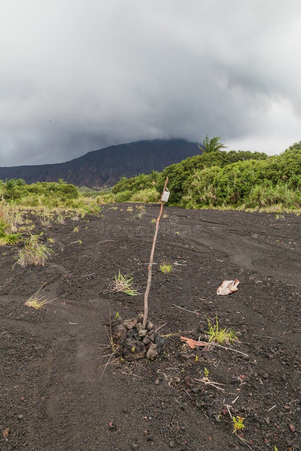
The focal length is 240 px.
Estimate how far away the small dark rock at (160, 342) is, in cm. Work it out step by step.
Opposite edges: (159, 334), (158, 351)
Real size ~ 18.3 cm
Size in the image = sqrt((159 - 158)**2 + (351 - 334)**2) = 17 px
Depth = focal length * real size / size in the image = 240 * 18.3 / 17 = 258.4 cm
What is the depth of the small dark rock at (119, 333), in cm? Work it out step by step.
Opposite edges: (119, 324), (119, 343)
Real size ~ 20.6 cm
Size in the image = 343 - 324 = 19 px
Depth = focal length * real size / size in the image = 240 * 20.6 / 19 = 260.2 cm
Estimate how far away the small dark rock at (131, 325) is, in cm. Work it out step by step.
Opposite edges: (123, 323), (137, 323)
Real size ~ 15.6 cm
Size in the image = 137 - 123 = 14 px
Depth = focal length * real size / size in the image = 240 * 15.6 / 14 = 267.4 cm
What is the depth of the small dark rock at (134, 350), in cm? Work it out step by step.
Opposite edges: (122, 349), (146, 349)
Real size ~ 23.8 cm
Size in the image = 146 - 122 = 24 px
Depth = focal length * real size / size in the image = 240 * 23.8 / 24 = 238.0 cm
